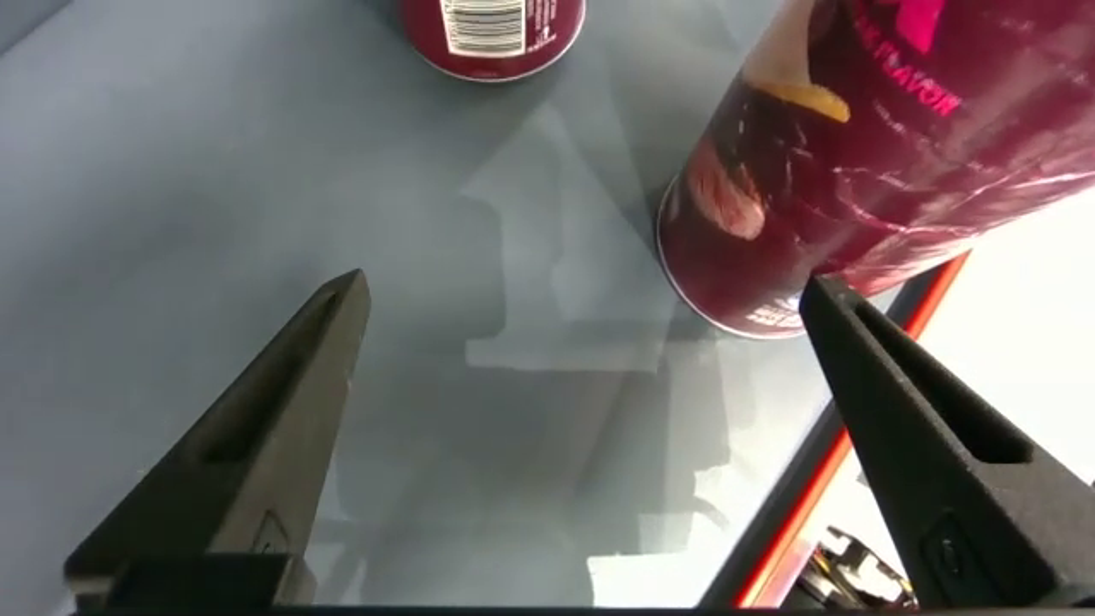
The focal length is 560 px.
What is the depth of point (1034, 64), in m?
0.07
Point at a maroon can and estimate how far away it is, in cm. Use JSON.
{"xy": [488, 40], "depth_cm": 16.8}
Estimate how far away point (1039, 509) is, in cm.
7.1
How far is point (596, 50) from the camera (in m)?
0.20
